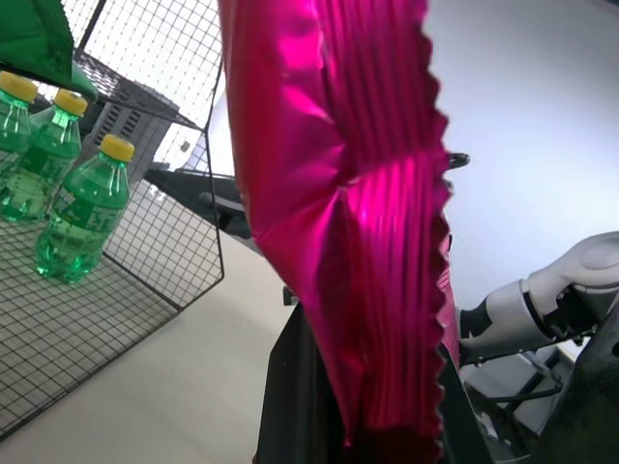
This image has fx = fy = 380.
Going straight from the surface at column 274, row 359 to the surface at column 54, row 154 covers 44.3 centimeters.
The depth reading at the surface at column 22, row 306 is 34.0 centimeters.
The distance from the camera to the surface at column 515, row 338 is 37.3 centimeters.
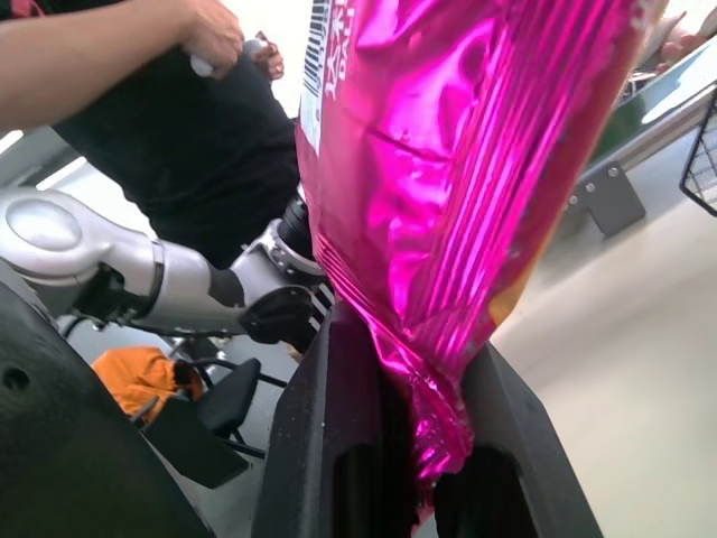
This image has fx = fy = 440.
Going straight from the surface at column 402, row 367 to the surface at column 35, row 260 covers 27.7 centimeters.
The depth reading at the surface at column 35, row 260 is 25.9 centimeters.
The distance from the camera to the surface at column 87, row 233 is 29.2 centimeters.
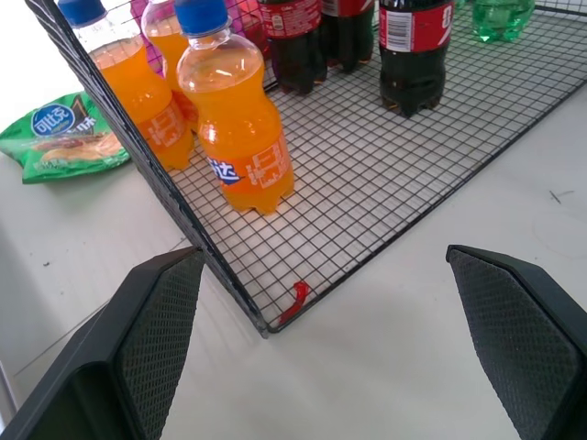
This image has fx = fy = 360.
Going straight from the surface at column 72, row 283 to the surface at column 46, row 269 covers 4.1 centimeters.
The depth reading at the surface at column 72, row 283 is 30.0 centimeters.
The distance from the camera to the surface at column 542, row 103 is 33.1 centimeters.
